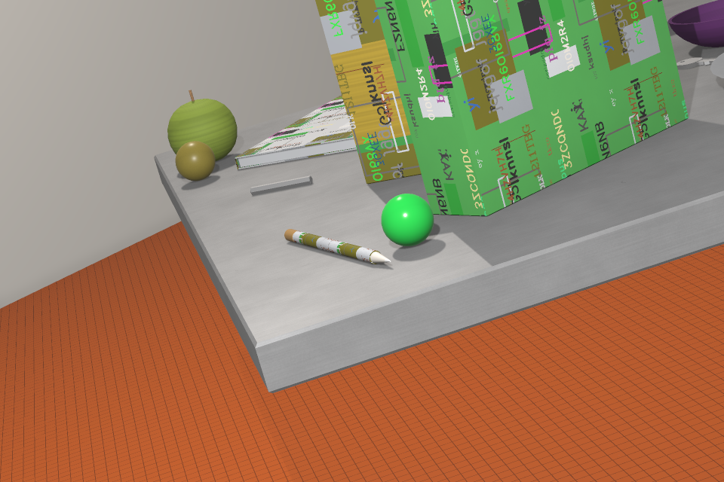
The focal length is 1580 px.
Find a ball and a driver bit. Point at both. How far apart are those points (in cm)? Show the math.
Ball: pixel (407, 220), depth ≈ 94.4 cm
Driver bit: pixel (281, 185), depth ≈ 122.6 cm
Gap across the image ≈ 9.4 cm
Depth gap = 122.6 - 94.4 = 28.2 cm
Straight-line distance = √(gap across the image² + depth gap²) = √(9.4² + 28.2²) = 29.7 cm
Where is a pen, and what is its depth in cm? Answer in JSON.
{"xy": [335, 246], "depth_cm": 98.4}
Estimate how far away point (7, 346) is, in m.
3.892
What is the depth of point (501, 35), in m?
0.981
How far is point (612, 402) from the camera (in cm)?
251.4
